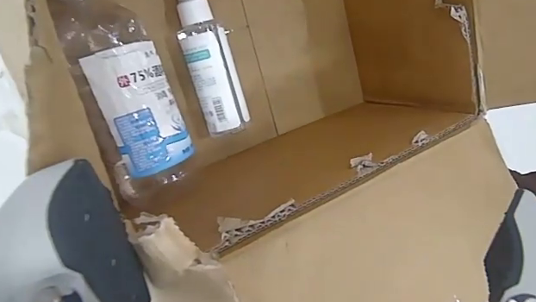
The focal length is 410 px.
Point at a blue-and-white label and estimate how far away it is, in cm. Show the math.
Location: (129, 83)
Edge pixels: (114, 48), (168, 169)
Apparent span = sqrt((168 - 114)**2 + (169 - 48)**2) = 133 px
Actual span ~ 9.0 cm
Distance from the camera = focal length * actual span / apparent span = 410 * 9.0 / 133 = 27.7 cm
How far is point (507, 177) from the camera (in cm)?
33.1
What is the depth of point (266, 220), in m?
0.258
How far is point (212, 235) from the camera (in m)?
0.256
